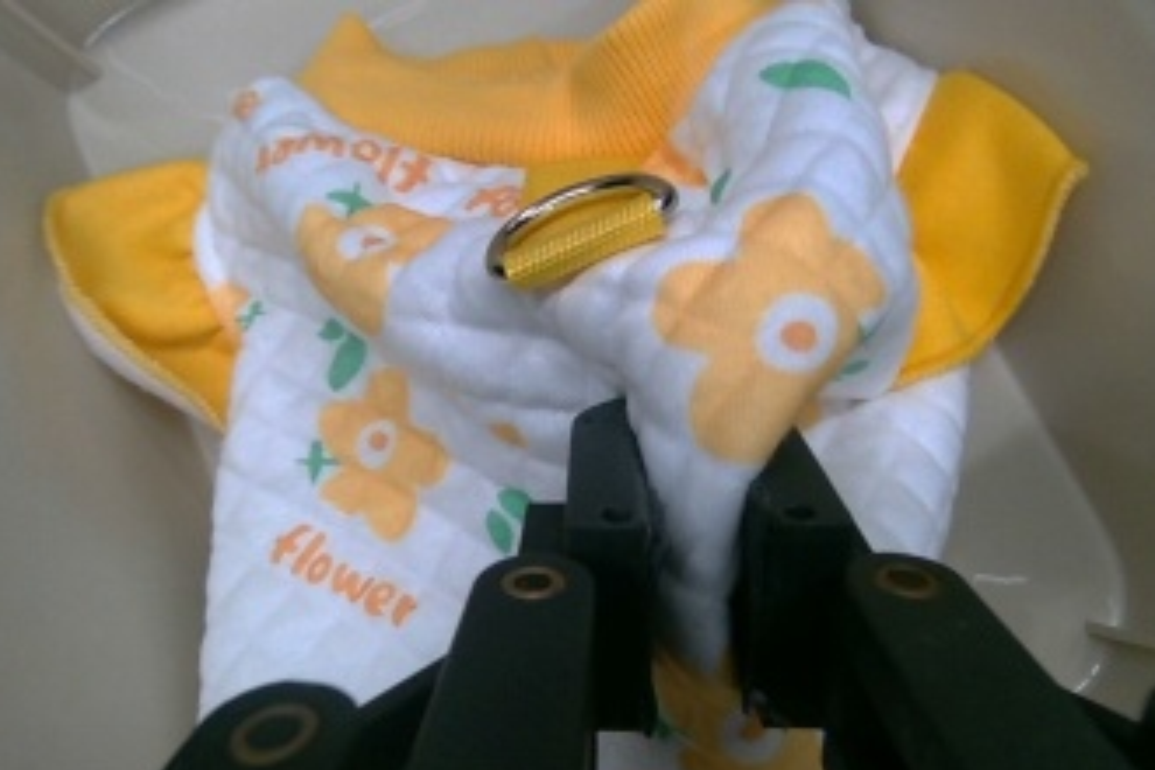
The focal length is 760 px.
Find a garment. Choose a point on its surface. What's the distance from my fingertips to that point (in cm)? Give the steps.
Where the fingertips would meet: at (663, 470), depth ≈ 11.4 cm
Garment: at (365, 428), depth ≈ 14.1 cm
Ahead = object depth − fingertip depth = 14.1 − 11.4 = 2.7 cm
Right of the fingertips ≈ -5.3 cm
Down from the fingertips ≈ -0.6 cm
Distance = √(ahead² + right² + down²) = √(2.7² + (-5.3)² + (-0.6)²) = 6.0 cm
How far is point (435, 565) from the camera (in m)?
0.13
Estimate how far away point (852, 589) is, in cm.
6.8
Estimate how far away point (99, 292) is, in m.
0.16
